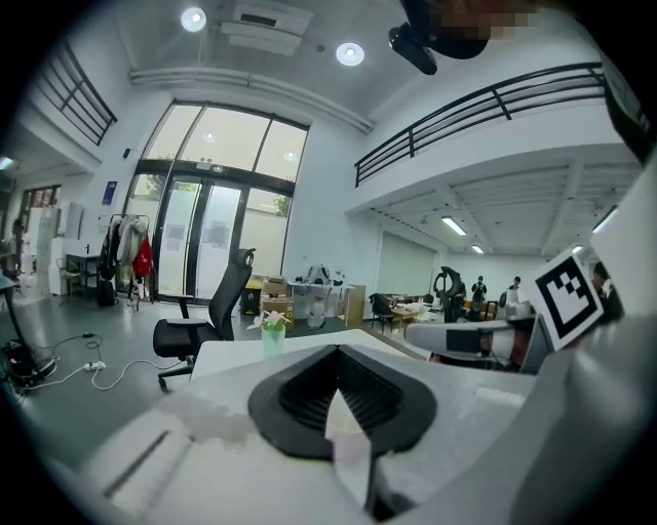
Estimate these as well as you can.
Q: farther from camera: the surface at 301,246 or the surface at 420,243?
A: The more distant is the surface at 420,243.
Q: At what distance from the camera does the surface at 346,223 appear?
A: About 10.9 ft from the camera.
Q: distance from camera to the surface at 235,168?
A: The camera is 8.3 ft from the surface at 235,168.
